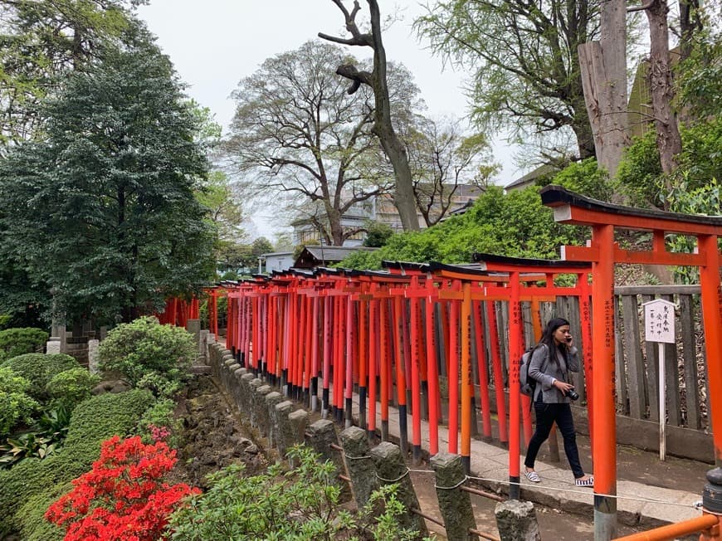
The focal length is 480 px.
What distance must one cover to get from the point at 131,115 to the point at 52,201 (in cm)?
299

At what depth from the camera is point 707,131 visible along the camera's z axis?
8.30 m

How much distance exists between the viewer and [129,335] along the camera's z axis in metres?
9.65

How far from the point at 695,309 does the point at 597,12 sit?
14530 millimetres

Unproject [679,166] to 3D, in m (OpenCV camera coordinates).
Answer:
(5.17, -1.69, 7.73)

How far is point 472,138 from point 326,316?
21958 millimetres

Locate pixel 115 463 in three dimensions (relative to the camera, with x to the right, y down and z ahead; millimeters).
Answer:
(-2160, 1700, 4195)

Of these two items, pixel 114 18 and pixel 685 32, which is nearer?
pixel 685 32

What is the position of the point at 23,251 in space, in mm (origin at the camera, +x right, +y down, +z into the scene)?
(-8456, -468, 11938)

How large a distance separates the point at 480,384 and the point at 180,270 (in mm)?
9544

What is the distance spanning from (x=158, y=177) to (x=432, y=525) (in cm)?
1165

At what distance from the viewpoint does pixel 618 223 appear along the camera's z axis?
3.07 metres

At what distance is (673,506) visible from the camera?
3846mm

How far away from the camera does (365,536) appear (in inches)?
136

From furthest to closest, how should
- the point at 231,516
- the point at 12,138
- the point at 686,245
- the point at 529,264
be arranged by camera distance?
the point at 12,138
the point at 686,245
the point at 529,264
the point at 231,516

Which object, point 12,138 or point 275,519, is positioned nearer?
point 275,519

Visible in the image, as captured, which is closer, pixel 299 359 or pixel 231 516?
pixel 231 516

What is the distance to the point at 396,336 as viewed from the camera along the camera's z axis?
7.26 meters

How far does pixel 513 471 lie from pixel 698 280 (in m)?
3.94

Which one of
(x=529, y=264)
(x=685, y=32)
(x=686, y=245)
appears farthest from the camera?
(x=685, y=32)

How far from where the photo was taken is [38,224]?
11.9 metres

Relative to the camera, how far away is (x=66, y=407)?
7918mm

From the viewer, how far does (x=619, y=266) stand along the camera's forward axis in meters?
10.1
